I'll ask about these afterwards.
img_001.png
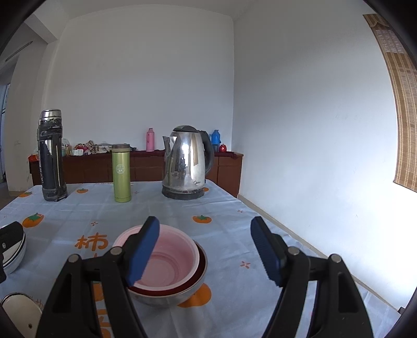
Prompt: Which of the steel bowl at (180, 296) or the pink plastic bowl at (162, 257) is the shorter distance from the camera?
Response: steel bowl

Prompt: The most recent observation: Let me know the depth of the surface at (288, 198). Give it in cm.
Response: 159

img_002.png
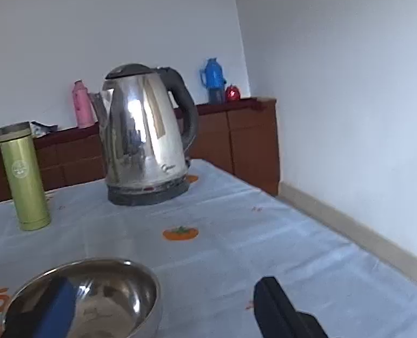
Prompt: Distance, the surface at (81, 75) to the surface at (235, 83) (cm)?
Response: 128

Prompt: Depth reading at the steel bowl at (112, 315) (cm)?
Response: 24

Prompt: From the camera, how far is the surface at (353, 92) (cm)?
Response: 169

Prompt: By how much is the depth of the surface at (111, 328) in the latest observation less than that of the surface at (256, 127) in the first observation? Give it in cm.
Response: 186

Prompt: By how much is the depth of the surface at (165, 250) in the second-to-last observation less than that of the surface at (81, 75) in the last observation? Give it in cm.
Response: 214

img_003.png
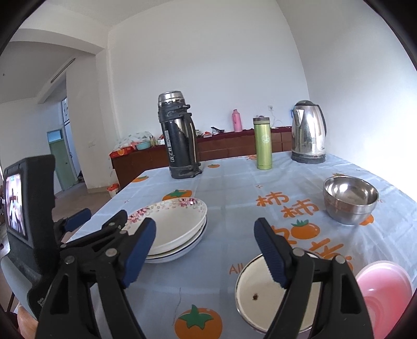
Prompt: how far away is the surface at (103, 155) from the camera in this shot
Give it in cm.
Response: 292

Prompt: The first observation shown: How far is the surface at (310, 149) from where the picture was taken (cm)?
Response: 129

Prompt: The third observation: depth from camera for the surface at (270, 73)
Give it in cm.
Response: 206

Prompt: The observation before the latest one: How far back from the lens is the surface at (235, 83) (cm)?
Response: 281

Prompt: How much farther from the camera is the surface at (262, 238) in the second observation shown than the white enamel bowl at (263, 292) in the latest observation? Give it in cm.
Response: 27

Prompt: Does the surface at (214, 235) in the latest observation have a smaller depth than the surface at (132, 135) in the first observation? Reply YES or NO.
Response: YES

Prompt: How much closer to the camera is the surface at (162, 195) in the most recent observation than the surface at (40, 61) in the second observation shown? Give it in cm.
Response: 174

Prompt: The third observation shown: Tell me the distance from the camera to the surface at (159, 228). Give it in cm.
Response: 31

